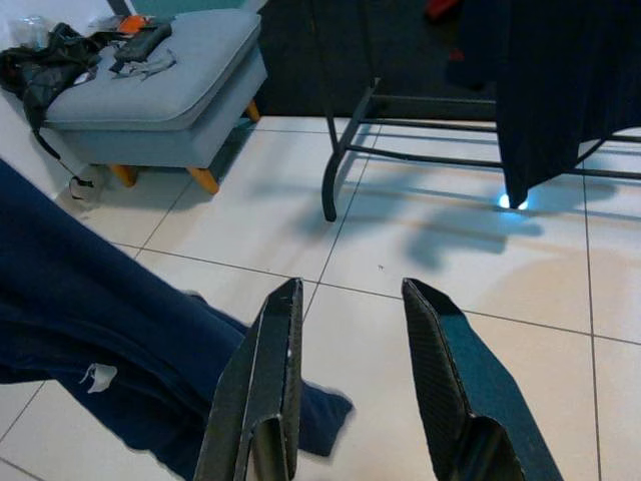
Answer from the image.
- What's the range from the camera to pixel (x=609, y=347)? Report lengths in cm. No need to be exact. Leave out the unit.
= 73
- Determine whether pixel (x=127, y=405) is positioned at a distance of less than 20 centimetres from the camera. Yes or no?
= no
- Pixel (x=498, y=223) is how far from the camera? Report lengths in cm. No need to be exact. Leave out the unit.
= 93
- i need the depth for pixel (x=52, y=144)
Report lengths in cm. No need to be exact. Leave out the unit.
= 110
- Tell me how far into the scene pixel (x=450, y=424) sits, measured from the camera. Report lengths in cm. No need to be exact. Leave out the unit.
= 7
